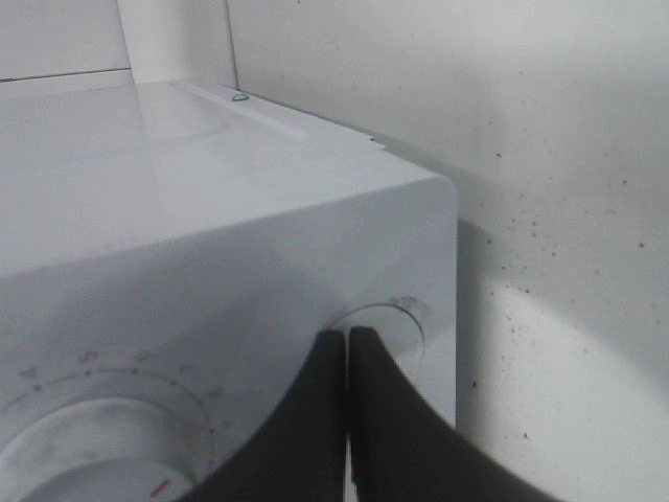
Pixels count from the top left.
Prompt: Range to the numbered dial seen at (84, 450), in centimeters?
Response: Depth: 9.1 centimeters.

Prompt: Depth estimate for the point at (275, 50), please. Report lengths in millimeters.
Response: About 257 millimeters.

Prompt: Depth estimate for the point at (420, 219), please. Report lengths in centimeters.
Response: Looks like 12.2 centimeters.

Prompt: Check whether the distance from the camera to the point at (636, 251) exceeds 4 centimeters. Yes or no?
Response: Yes

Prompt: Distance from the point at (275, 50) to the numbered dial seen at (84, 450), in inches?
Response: Looks like 8.2 inches.

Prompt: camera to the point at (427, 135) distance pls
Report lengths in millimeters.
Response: Roughly 159 millimeters from the viewpoint.

